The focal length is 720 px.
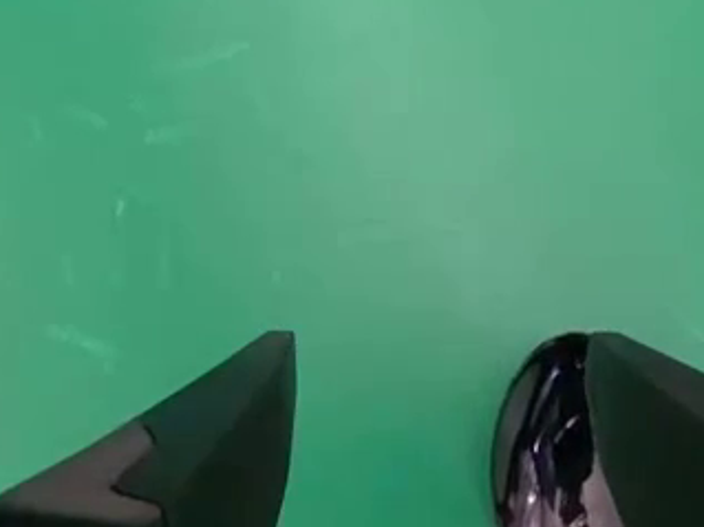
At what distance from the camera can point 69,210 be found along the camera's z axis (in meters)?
0.202

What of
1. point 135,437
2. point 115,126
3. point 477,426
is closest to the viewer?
point 135,437

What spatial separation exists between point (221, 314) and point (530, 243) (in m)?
0.084

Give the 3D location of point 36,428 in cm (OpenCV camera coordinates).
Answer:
(-8.2, 4.3, 19.1)

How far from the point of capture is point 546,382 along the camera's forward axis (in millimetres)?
151

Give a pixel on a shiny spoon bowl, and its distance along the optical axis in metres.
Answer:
(552,459), 0.156 metres

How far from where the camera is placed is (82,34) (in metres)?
0.212

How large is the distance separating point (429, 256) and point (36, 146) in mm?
117

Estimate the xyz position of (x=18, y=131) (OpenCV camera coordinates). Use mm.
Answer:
(-96, -39, 208)

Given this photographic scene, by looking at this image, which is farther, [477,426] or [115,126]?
[115,126]

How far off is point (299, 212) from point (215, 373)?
0.111 m

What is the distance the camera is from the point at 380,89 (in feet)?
0.655

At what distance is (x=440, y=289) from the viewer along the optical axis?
18.7cm

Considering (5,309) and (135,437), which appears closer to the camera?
(135,437)

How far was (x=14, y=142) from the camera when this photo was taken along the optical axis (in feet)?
0.681

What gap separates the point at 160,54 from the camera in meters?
0.208

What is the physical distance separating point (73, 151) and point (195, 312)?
2.36 inches

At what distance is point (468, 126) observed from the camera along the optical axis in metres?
0.195
